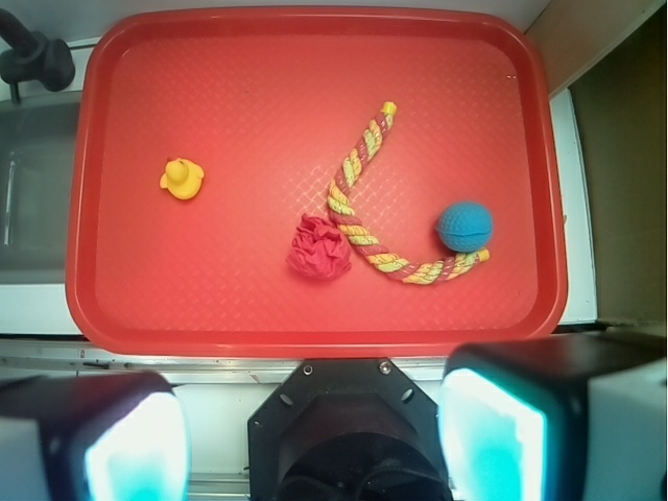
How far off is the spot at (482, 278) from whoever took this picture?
28.6 cm.

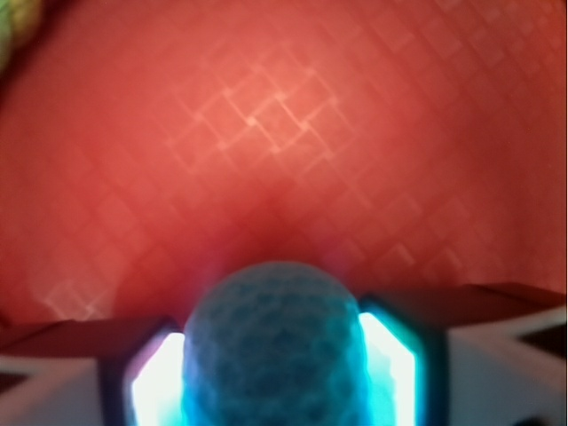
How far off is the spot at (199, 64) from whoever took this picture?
7.4 cm.

